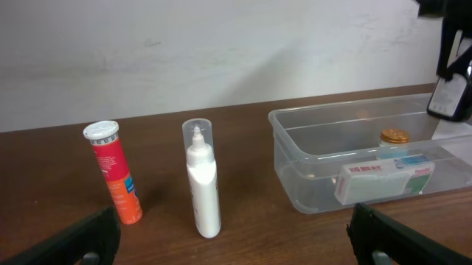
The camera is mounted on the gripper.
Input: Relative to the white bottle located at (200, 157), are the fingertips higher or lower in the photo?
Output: lower
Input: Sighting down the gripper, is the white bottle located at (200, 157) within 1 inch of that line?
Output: no
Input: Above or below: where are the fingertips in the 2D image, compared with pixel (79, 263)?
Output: above
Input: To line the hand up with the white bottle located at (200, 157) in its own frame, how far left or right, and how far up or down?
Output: 3.5 cm left and 5.5 cm down
